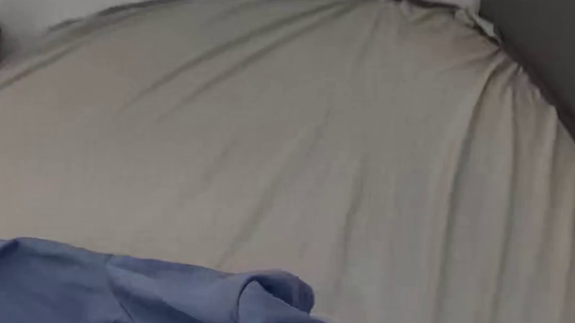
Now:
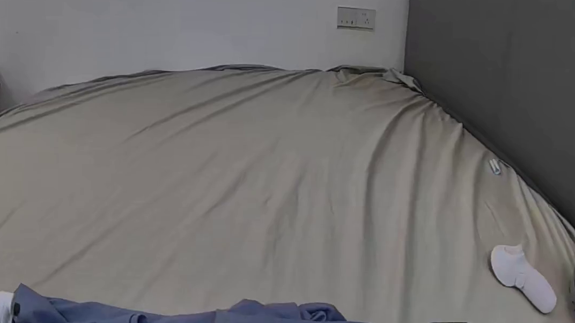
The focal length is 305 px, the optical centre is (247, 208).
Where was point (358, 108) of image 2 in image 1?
[432, 65]
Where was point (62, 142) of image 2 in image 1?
[50, 112]
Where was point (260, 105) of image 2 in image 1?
[303, 52]
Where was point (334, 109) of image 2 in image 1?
[402, 65]
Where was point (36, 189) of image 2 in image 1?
[14, 194]
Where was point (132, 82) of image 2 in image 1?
[143, 14]
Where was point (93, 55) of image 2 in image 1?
out of view
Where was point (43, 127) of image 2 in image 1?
[35, 87]
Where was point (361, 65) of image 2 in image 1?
out of view
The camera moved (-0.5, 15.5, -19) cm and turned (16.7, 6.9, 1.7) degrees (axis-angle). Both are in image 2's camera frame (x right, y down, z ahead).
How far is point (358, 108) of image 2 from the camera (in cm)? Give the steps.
In image 1: (432, 65)
Lens distortion: too large to triangulate
Depth by eye ≈ 86.4 cm
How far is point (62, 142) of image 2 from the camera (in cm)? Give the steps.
In image 1: (50, 112)
Lens distortion: too large to triangulate
Depth by eye ≈ 77.2 cm
